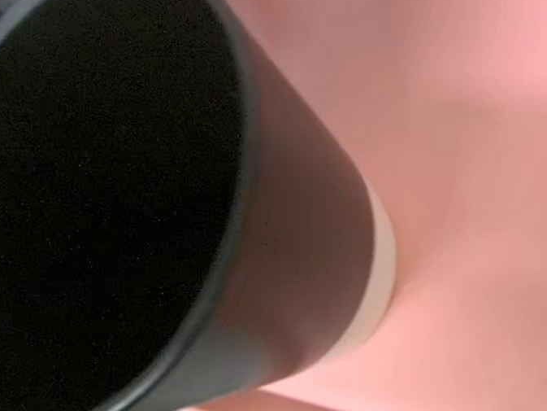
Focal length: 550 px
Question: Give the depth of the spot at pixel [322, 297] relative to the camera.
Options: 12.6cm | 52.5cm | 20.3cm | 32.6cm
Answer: 12.6cm

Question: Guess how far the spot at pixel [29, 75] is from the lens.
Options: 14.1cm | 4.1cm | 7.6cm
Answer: 14.1cm

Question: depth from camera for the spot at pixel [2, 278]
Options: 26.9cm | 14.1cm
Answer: 14.1cm

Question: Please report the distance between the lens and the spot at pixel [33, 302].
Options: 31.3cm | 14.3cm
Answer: 14.3cm

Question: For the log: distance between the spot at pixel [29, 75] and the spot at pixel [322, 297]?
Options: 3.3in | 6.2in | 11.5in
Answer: 3.3in

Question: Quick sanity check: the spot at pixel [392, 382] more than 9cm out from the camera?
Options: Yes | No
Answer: Yes

